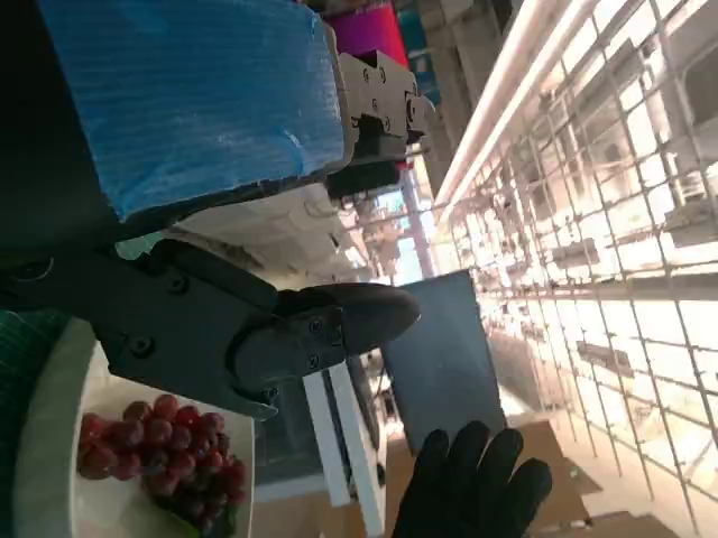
<question>I need to know: is the surface at column 353, row 435 nearer the camera than the surface at column 107, row 462 is?
[A] Yes
[B] No</question>
<answer>B</answer>
<question>Compute the depth of the surface at column 264, row 259 in camera coordinates.
[A] 341 cm
[B] 506 cm</question>
<answer>A</answer>
<question>Is the gap between the camera and the surface at column 209, row 512 smaller than 43 cm?
[A] No
[B] Yes</question>
<answer>B</answer>
<question>Say the depth of the surface at column 67, row 404.
[A] 13 cm
[B] 4 cm
[C] 22 cm
[D] 7 cm</question>
<answer>C</answer>
<question>From where this photo was taken, how far away is the surface at column 33, row 500?
[A] 38 cm
[B] 20 cm</question>
<answer>B</answer>
<question>From this vantage point, how far off is the surface at column 174, row 464?
[A] 51 cm
[B] 29 cm
[C] 10 cm
[D] 17 cm</question>
<answer>B</answer>
